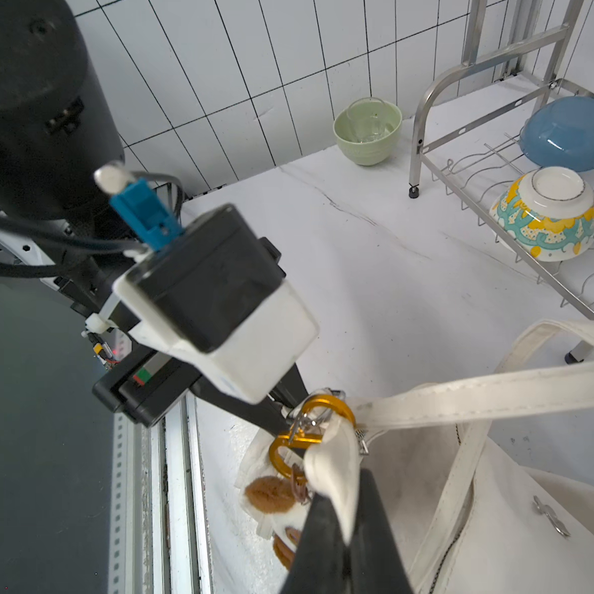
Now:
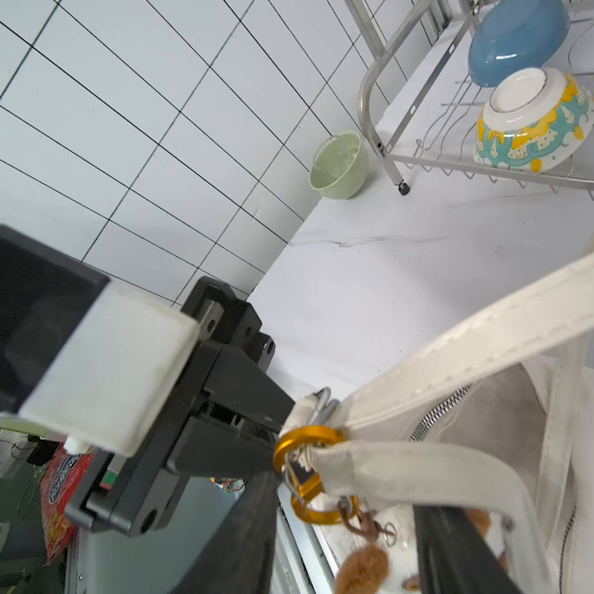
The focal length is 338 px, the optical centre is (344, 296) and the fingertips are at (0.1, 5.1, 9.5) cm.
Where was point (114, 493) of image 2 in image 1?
[146, 390]
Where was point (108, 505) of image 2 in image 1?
[138, 398]
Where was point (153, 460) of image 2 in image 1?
[184, 378]
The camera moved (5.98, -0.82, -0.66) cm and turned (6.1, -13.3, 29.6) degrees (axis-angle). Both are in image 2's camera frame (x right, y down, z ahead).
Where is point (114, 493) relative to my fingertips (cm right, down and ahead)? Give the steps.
In image 1: (146, 390)
Lens distortion: small
With the camera's turn undone = (146, 390) rotated by (-6.1, 13.3, -29.6) degrees = (306, 484)
Shift in x = 306 - 114 = 192 px
Pixels from centre = 306 - 344 = -38 px
Depth = (focal length × move right - pixels from centre × move ahead) / shift = (338 × 5.98 - (-38) × (-0.66)) / 192 = (2021.24 - 25.08) / 192 = 1996.16 / 192 = 10.4 cm
Right of the camera ≈ -7.1 cm
Down from the camera ≈ 5.7 cm
Offset = (right, down, depth) - fingertips = (-7.1, 5.7, 10.4) - (0.1, 5.1, 9.5) = (-7.2, 0.6, 0.9) cm
Would closing now pinch that exact spot? no
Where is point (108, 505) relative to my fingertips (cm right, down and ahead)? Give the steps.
In image 1: (138, 398)
Lens distortion: small
With the camera's turn undone = (138, 398) rotated by (-6.1, 13.3, -29.6) degrees = (303, 494)
Shift in x = 303 - 108 = 195 px
Pixels from centre = 303 - 344 = -41 px
Depth = (focal length × move right - pixels from centre × move ahead) / shift = (338 × 5.98 - (-41) × (-0.66)) / 195 = (2021.24 - 27.06) / 195 = 1994.18 / 195 = 10.2 cm
Right of the camera ≈ -7.1 cm
Down from the camera ≈ 5.9 cm
Offset = (right, down, depth) - fingertips = (-7.1, 5.9, 10.2) - (0.1, 5.1, 9.5) = (-7.2, 0.8, 0.7) cm
Would closing now pinch that exact spot? no
